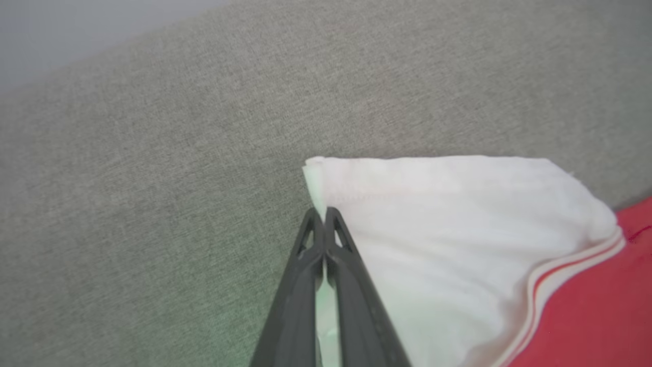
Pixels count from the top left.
Guess how far the point at (432,266) is from the lens. Answer in cm.
Roughly 11.7 cm.
the depth at the point at (550,19), in cm?
It's about 17.6 cm away.
Is the point at (521,109) in excess of 30 cm from the lens? Reply YES or NO.
NO
Roughly how much farther back than the point at (89,246) is the point at (534,161), in cm?
The point at (534,161) sits 2.3 cm further back.
Estimate the distance from the camera to the point at (140,339). Answer in cm.
Somewhere near 11.6 cm.
What distance separates the point at (521,109) from the point at (432,266), in cm?
~11.9 cm
How far apart, point to point, are the point at (534,161) and the point at (140,339), in cm?
That's roughly 23.2 cm.
